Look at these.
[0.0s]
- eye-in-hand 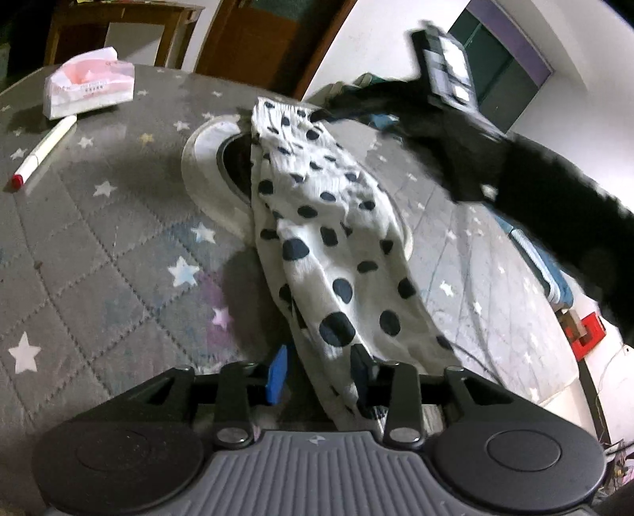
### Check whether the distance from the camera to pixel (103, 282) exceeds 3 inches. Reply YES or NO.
YES

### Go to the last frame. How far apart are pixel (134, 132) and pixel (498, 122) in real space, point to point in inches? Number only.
167.7

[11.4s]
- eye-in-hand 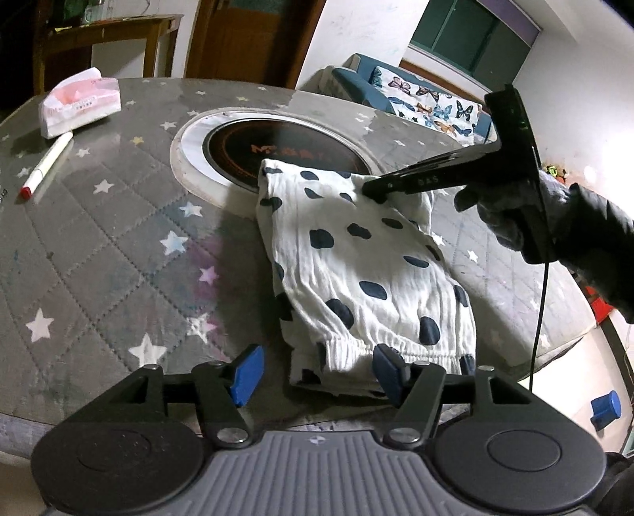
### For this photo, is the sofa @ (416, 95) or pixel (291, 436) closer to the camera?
pixel (291, 436)

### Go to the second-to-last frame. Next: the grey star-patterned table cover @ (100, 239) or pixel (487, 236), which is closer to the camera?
grey star-patterned table cover @ (100, 239)

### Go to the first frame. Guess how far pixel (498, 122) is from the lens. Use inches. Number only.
118.5

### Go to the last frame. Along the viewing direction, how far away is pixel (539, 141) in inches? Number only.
99.1

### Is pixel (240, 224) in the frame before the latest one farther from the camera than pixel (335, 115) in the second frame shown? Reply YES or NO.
NO

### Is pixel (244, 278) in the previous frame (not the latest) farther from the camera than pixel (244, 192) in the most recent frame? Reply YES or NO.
NO

